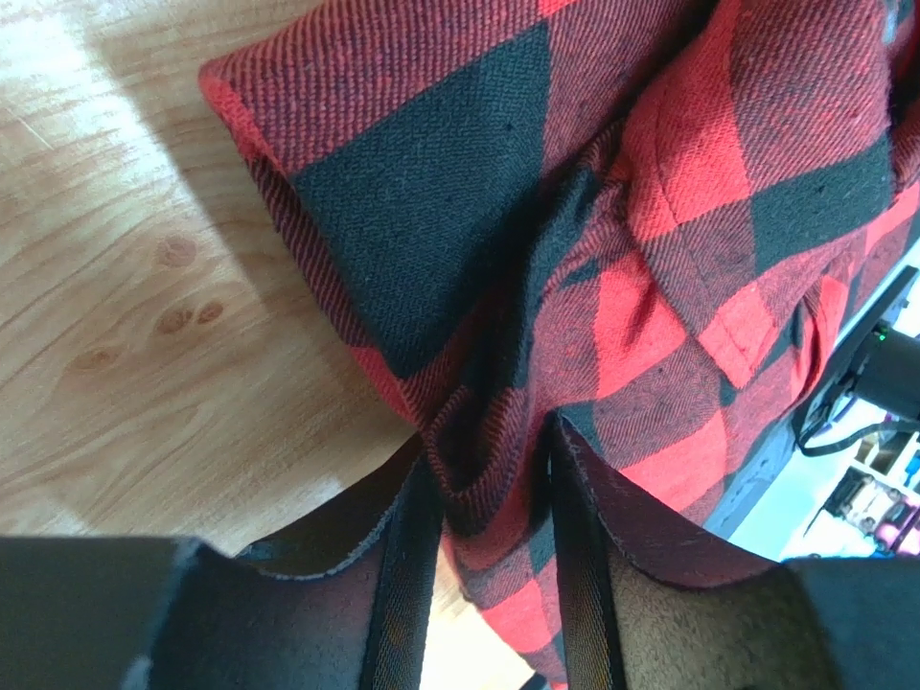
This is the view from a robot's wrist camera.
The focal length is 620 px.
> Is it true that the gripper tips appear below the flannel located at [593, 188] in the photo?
Yep
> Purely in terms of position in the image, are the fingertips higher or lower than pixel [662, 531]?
Higher
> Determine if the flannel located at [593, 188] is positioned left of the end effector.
Nope
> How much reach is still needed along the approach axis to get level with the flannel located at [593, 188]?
Roughly 13 millimeters
